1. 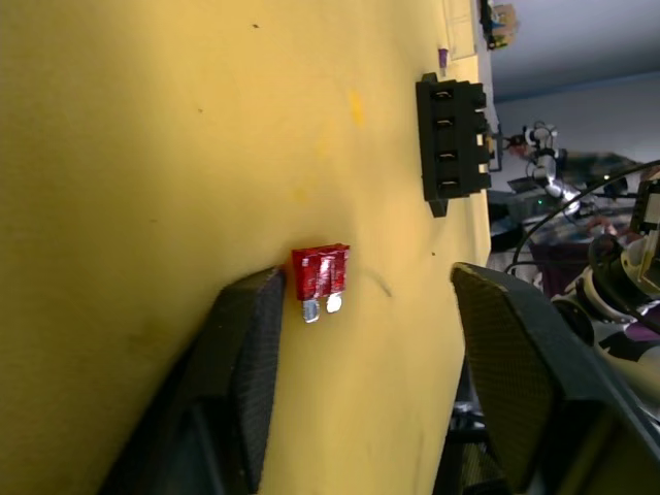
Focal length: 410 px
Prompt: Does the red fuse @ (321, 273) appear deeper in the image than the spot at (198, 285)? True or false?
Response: True

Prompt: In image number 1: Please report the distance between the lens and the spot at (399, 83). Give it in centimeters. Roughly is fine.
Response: 19

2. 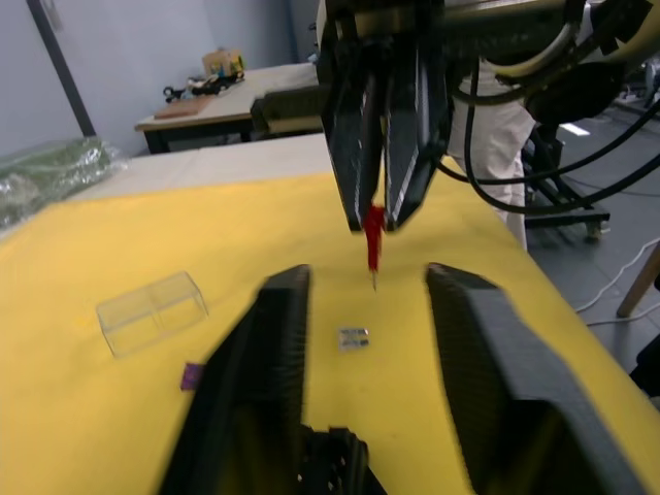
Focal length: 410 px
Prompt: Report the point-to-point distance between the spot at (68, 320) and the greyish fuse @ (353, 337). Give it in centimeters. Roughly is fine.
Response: 22

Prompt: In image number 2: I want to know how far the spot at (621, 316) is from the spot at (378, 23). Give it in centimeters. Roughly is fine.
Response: 127

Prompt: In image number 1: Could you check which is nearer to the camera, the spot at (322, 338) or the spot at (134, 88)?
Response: spot at (134, 88)

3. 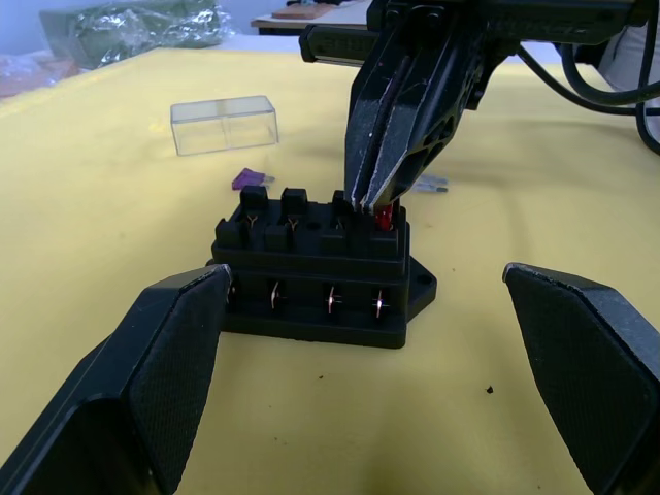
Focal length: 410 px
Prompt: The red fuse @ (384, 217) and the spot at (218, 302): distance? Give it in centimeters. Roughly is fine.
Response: 5

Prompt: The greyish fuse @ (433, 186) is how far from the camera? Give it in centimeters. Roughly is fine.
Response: 21

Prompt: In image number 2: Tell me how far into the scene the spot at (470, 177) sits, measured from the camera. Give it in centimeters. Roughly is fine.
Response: 36

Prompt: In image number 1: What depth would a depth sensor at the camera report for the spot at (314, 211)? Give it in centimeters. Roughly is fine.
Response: 11

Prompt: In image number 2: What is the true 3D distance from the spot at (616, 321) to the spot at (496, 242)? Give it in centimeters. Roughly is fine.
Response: 103

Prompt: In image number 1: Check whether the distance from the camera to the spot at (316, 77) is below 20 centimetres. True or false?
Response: True

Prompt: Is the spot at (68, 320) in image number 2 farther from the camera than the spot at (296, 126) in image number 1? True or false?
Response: True

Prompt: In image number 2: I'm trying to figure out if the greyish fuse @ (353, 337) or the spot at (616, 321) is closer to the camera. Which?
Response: greyish fuse @ (353, 337)

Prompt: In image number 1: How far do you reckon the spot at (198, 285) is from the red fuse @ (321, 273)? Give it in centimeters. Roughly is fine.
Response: 4

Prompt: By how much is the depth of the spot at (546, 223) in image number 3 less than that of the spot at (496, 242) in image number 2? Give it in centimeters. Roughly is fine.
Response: 13

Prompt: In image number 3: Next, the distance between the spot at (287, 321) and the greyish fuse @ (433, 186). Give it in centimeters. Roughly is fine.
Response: 12

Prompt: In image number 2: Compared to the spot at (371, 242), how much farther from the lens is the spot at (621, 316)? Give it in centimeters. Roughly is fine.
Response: 99

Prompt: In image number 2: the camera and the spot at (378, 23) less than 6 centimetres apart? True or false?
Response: False

